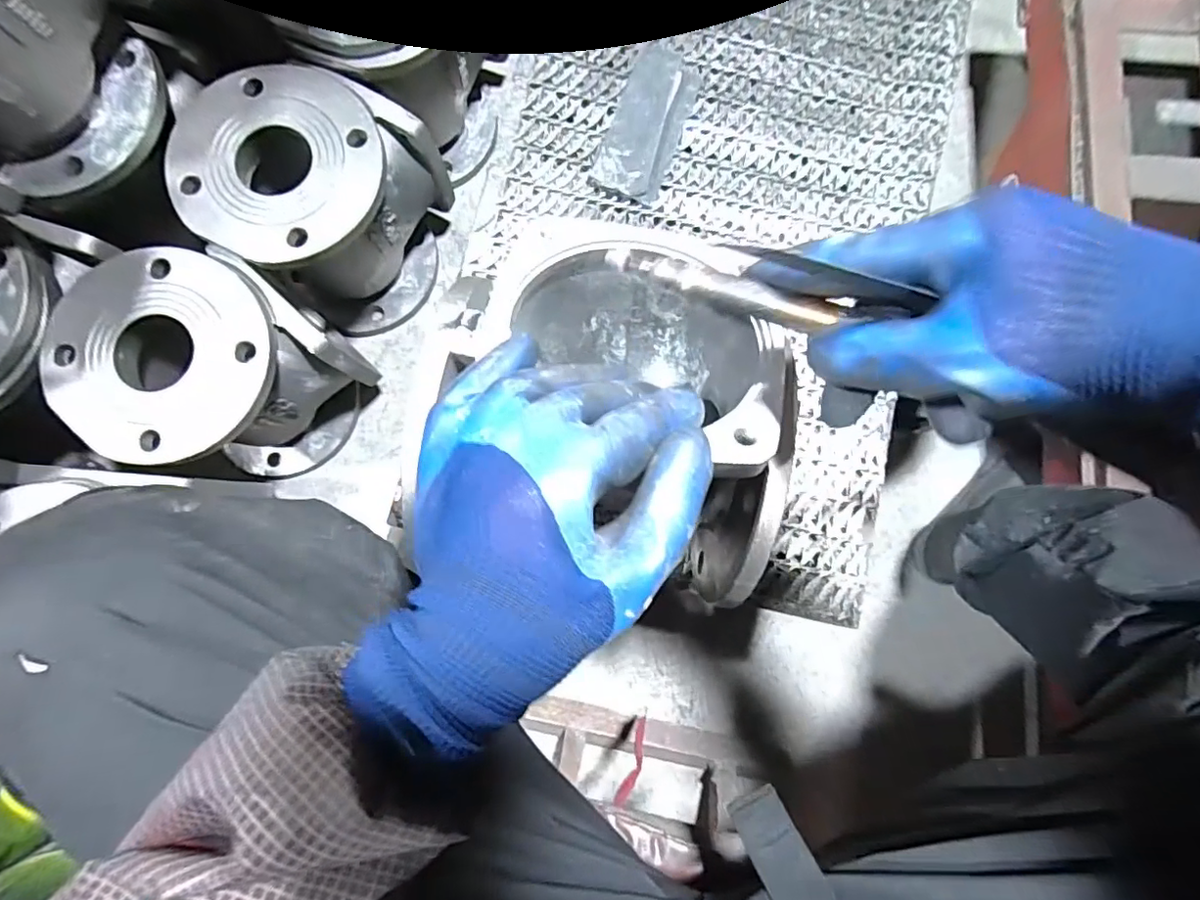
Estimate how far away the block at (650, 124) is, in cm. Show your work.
Opposite edges: (677, 52), (618, 194)
Real size ≈ 13.5 cm
Size in the image = √((677 - 618)² + (194 - 52)²) = 154 px
Focal length ≈ 550 px
Distance from the camera = focal length × real size / size in the image = 550 × 13.5 / 154 = 48.2 cm
